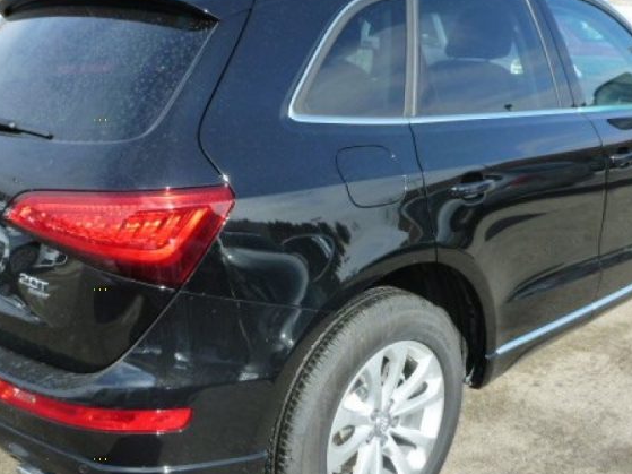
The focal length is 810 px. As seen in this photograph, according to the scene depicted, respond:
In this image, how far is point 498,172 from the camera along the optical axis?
2.77 metres

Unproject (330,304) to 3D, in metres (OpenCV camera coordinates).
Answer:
(0.04, 0.19, 2.27)

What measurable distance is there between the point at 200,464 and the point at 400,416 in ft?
2.48

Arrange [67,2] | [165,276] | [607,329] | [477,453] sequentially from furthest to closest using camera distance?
1. [607,329]
2. [477,453]
3. [67,2]
4. [165,276]

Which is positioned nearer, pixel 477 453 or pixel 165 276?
pixel 165 276

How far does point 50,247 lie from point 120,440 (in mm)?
525

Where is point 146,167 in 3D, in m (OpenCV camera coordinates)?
(-0.42, -0.17, 2.02)

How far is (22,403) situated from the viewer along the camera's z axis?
216 centimetres

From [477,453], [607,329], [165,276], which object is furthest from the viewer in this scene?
[607,329]

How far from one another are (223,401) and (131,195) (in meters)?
0.59

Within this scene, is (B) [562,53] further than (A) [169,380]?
Yes

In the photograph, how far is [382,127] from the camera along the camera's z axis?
8.21 feet

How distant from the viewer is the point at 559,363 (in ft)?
12.9

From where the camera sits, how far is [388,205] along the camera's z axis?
2393mm

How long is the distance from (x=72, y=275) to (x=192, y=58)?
2.16 ft

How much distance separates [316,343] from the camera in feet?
7.51

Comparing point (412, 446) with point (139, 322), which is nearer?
point (139, 322)

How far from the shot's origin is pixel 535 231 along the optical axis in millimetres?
2982

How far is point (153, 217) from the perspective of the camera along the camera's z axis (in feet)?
6.55

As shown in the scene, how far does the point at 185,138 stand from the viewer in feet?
6.79

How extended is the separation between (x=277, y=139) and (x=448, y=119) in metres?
0.76

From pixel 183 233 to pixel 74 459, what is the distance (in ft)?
2.18

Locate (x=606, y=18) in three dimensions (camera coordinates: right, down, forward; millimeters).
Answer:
(1318, -990, 3655)
